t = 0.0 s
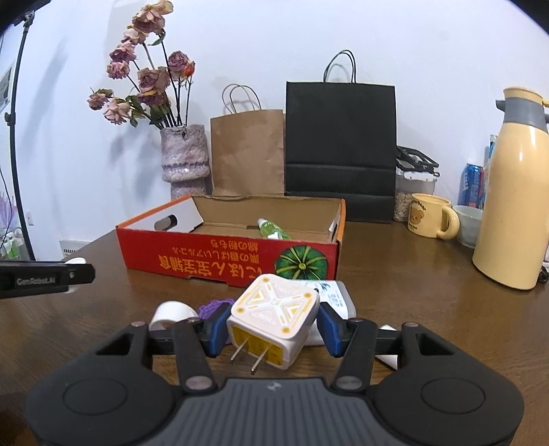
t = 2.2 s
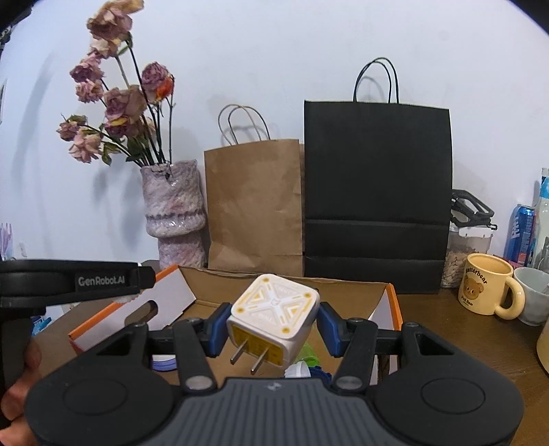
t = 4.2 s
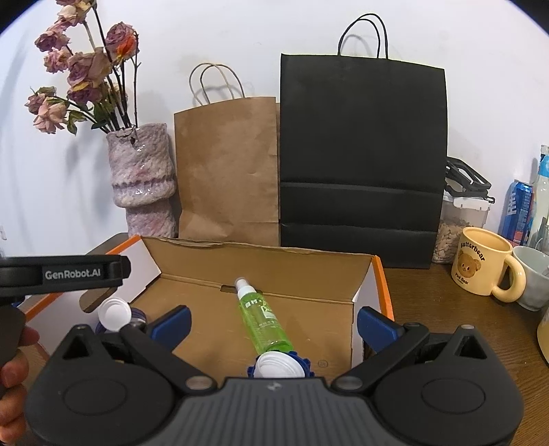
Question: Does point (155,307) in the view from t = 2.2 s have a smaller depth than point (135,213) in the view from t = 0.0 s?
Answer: Yes

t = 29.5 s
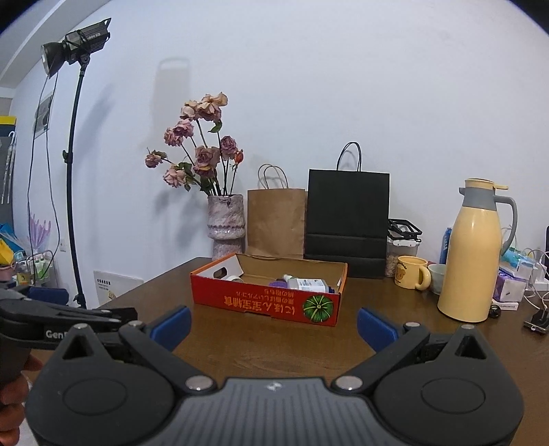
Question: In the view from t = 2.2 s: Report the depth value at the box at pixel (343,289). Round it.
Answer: 32 centimeters

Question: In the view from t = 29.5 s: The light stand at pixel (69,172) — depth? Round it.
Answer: 71 centimeters

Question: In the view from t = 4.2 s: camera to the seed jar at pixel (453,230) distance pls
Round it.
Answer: 35 centimeters

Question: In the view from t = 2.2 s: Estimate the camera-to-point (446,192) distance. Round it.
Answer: 34 centimeters

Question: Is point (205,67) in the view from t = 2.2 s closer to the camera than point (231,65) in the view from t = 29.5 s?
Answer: Yes

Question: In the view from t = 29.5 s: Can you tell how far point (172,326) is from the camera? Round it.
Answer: 11 centimeters

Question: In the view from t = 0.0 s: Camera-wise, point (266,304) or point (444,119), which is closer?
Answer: Point (266,304)

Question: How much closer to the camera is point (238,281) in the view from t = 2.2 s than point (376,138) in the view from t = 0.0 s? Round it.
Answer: 12 centimeters

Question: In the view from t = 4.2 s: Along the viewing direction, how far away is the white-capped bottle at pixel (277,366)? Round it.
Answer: 19 centimeters

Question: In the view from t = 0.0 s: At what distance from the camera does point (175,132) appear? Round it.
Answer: 56 centimeters

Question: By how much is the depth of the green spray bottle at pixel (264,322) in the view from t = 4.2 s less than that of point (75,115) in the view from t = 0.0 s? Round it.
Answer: 47 centimeters

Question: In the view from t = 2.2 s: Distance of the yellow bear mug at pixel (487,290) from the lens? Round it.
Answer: 30 centimeters

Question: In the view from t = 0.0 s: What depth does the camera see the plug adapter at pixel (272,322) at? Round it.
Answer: 12 centimeters

